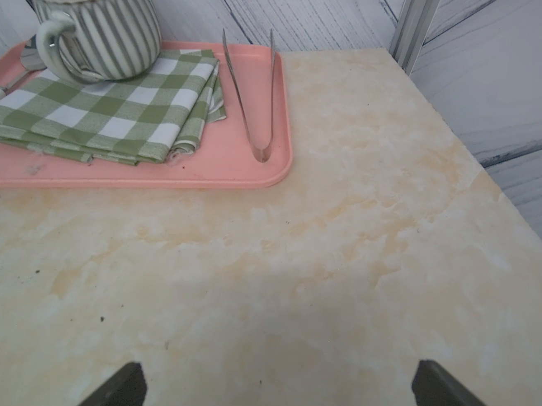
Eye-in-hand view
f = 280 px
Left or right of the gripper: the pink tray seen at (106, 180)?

Pretty sure it's left.

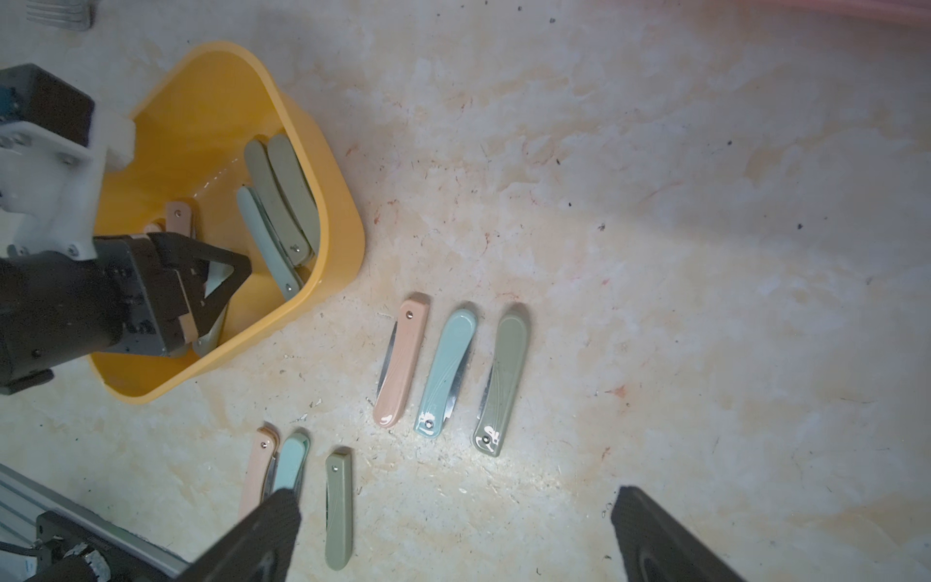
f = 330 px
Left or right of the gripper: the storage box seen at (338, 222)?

Pretty sure it's left.

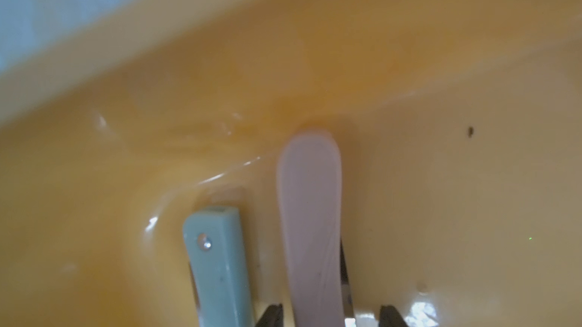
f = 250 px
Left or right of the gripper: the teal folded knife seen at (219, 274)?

Pretty sure it's left.

